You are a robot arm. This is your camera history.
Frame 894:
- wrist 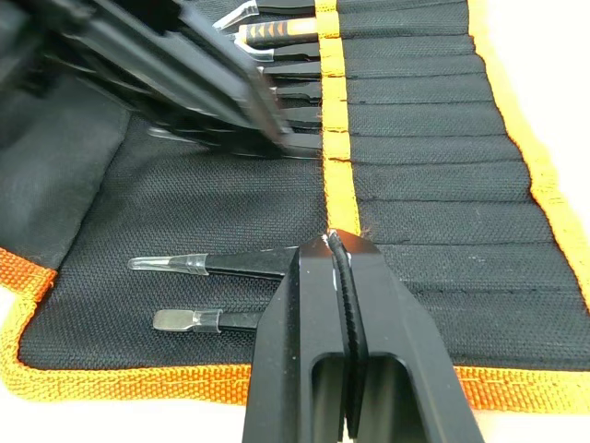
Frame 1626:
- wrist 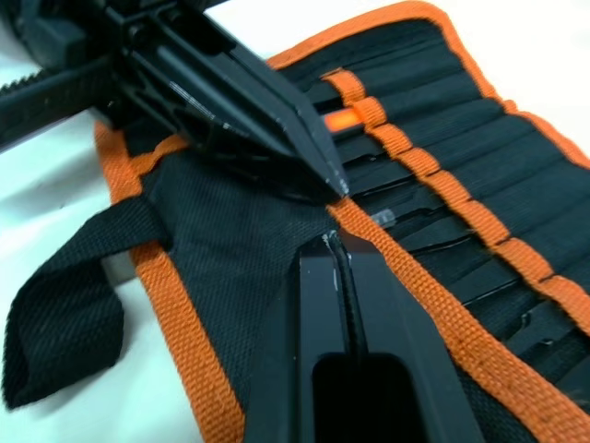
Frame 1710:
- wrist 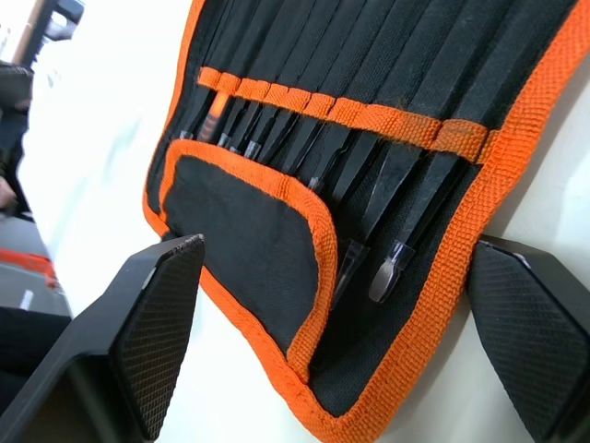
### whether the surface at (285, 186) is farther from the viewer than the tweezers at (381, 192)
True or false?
true

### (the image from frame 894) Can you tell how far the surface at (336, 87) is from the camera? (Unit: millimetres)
Estimated at 151 millimetres.

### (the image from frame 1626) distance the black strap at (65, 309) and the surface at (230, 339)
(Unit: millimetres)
That's roughly 44 millimetres.

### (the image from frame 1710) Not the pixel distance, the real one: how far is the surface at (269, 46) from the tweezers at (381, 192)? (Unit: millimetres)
Best guess: 106 millimetres.

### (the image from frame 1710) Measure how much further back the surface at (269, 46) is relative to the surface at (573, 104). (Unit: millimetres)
Around 88 millimetres, I think.

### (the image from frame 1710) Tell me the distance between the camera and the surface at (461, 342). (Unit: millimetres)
The depth is 93 millimetres.

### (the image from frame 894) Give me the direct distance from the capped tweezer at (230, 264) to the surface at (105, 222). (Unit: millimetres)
Approximately 54 millimetres.

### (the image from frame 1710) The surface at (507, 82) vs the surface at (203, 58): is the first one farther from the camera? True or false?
false

